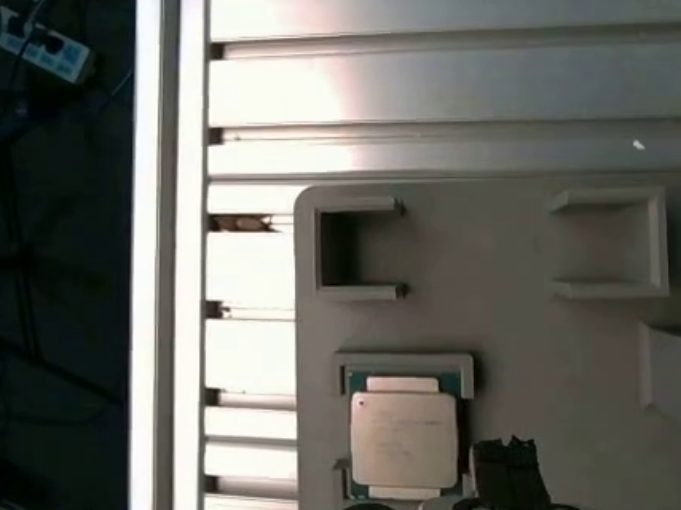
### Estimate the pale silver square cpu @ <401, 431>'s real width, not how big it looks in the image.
Around 4.1 centimetres, I'd say.

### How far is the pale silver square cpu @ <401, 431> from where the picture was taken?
I'd say 24.3 centimetres.

